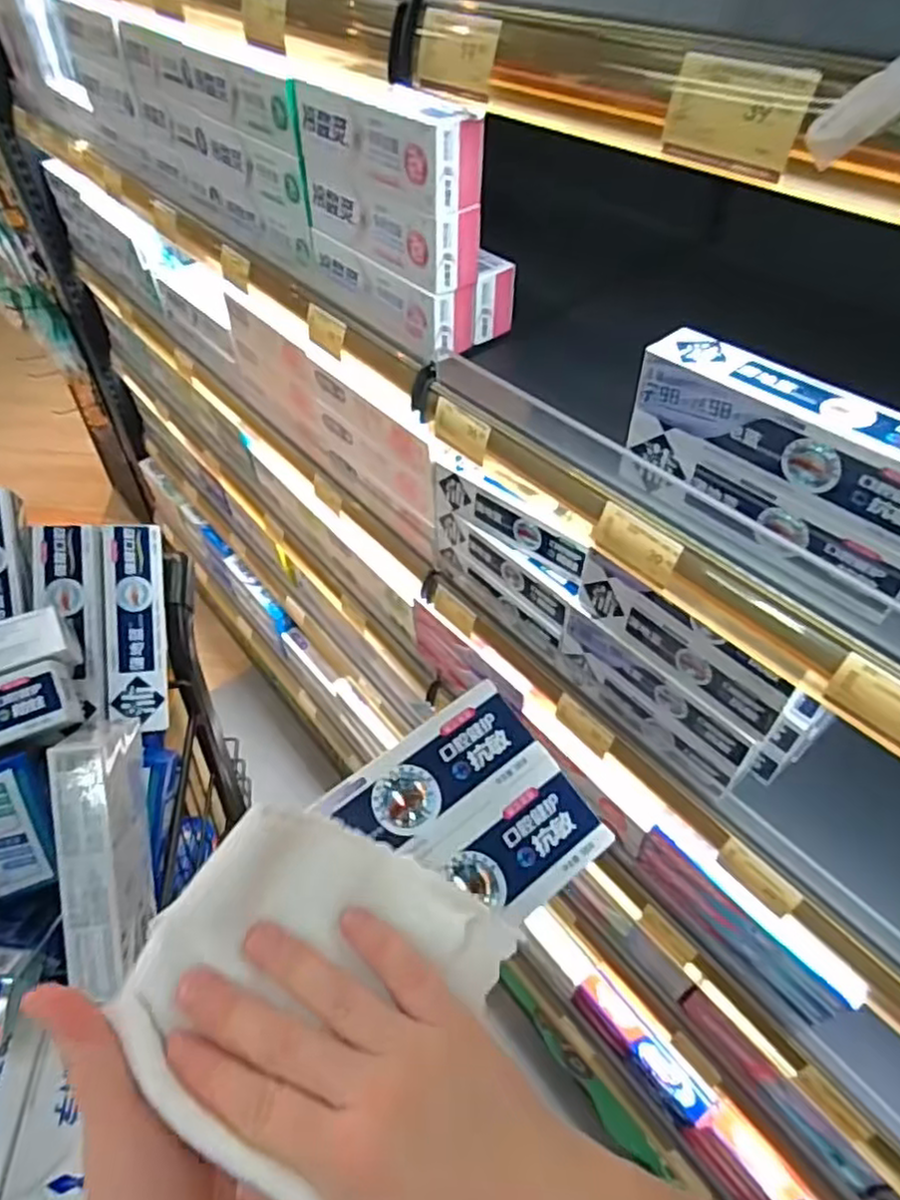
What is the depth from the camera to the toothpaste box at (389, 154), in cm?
55.4
